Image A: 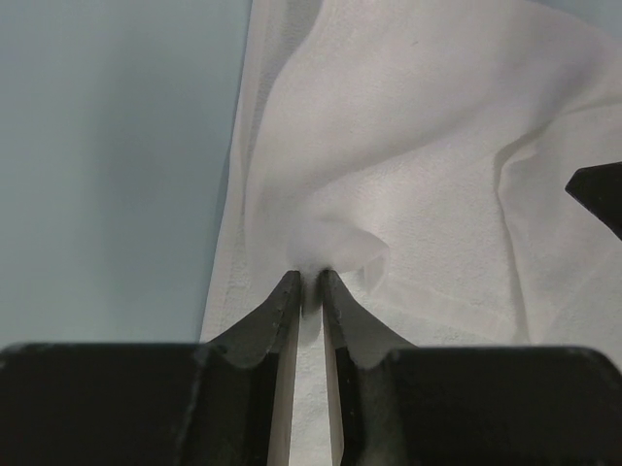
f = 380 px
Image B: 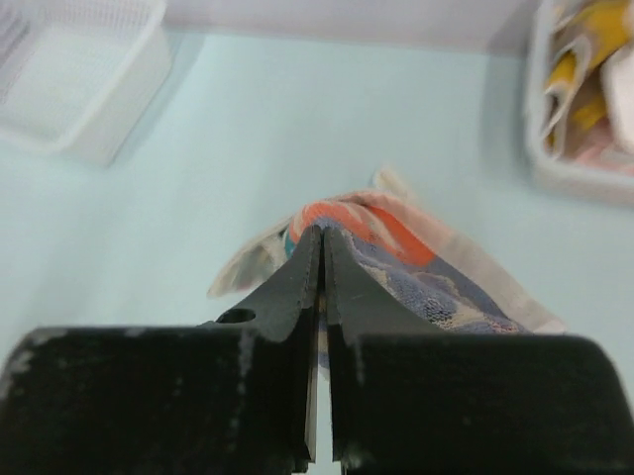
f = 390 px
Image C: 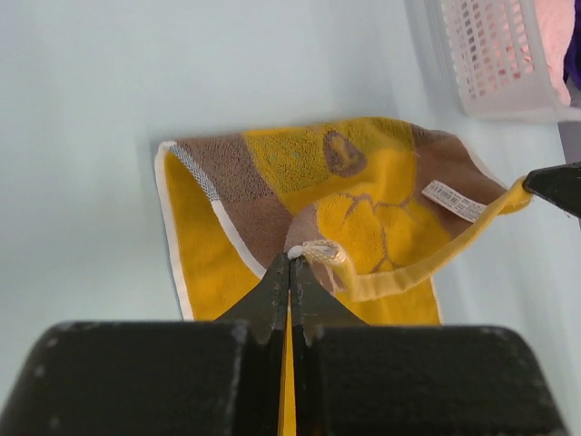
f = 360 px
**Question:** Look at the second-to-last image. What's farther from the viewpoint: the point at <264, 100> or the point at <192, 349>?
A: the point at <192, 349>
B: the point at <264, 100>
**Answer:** B: the point at <264, 100>

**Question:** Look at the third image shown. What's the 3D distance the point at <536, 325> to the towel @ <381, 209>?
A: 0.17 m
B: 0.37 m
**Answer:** B: 0.37 m

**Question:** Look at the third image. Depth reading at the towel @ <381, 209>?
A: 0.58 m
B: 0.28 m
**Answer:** B: 0.28 m

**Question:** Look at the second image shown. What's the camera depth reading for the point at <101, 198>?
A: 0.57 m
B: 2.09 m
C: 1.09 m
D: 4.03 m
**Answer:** A: 0.57 m

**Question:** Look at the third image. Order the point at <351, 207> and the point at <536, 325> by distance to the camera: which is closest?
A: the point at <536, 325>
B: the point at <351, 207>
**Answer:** B: the point at <351, 207>

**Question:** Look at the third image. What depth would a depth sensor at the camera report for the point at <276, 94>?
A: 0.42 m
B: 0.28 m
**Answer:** B: 0.28 m

